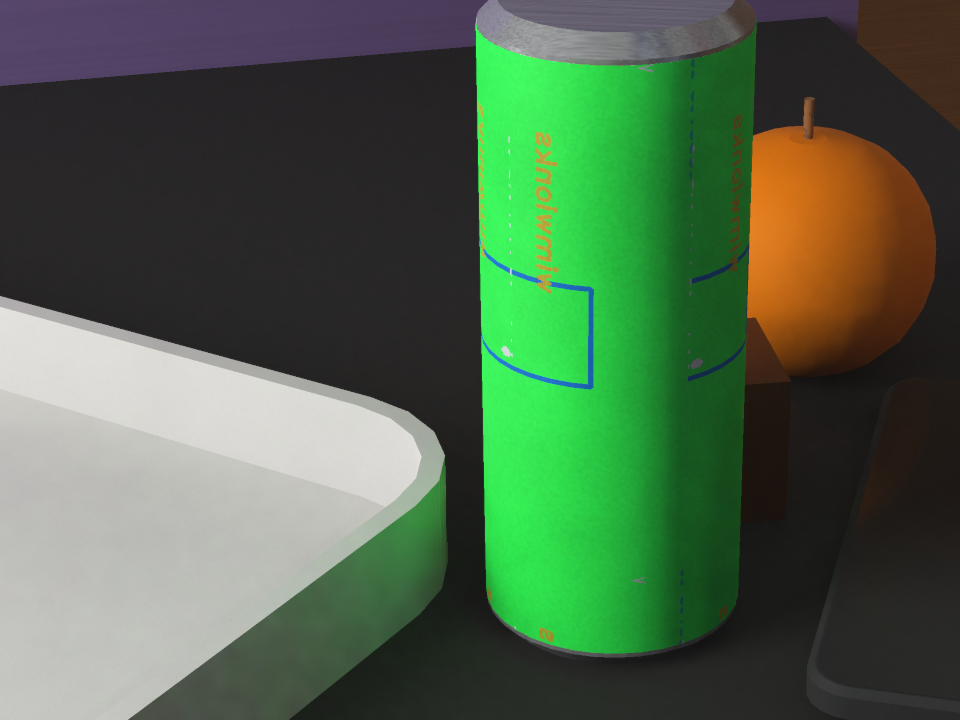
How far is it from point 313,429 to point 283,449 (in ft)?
0.04

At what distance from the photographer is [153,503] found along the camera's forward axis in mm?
557

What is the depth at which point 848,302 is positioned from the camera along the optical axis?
1.918ft

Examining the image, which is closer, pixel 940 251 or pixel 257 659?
pixel 257 659

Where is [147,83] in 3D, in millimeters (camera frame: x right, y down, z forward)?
(-114, -94, 835)

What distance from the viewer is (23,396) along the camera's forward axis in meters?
0.61

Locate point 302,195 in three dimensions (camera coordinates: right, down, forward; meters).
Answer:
(-0.054, -0.050, 0.738)

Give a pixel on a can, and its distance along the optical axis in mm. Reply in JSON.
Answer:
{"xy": [614, 317], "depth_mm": 461}

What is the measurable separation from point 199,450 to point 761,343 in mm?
135

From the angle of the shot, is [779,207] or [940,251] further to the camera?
[940,251]

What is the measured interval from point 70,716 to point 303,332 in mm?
189

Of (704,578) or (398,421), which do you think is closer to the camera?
(704,578)

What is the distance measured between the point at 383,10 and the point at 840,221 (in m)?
0.31

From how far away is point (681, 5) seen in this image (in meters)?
0.46

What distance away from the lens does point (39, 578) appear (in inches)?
20.76

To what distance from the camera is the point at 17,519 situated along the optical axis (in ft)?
1.81

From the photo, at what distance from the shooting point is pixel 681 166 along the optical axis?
1.477 feet

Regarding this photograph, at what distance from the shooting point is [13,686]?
489mm
